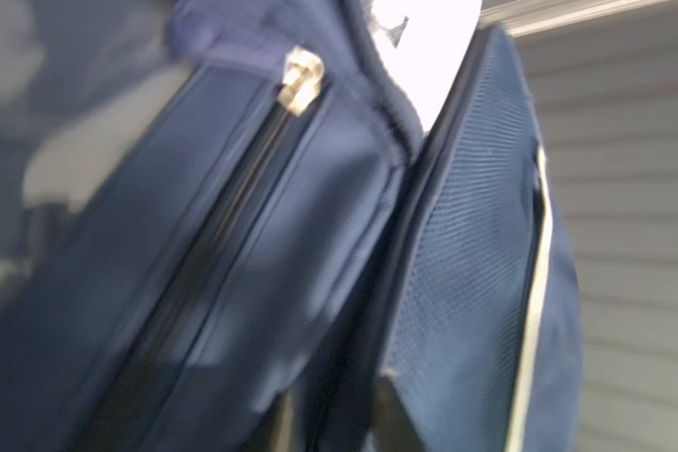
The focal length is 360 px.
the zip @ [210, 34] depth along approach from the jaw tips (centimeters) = 1.9
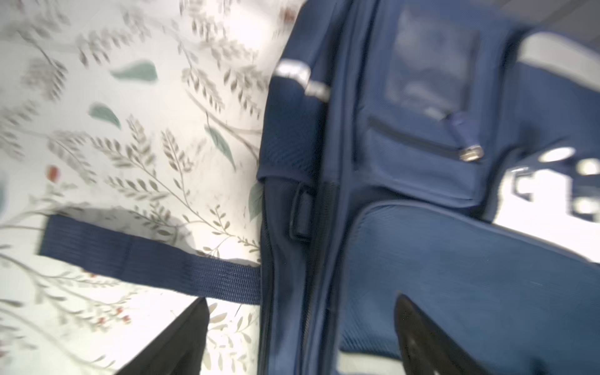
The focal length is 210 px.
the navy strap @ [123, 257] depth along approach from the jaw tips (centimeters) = 3.5
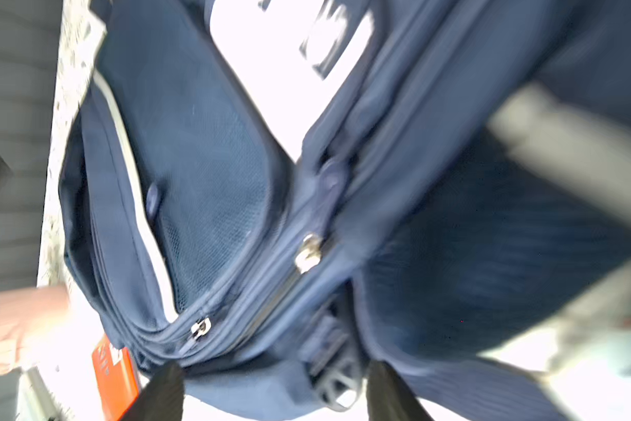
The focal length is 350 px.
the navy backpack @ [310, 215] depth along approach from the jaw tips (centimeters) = 5.5
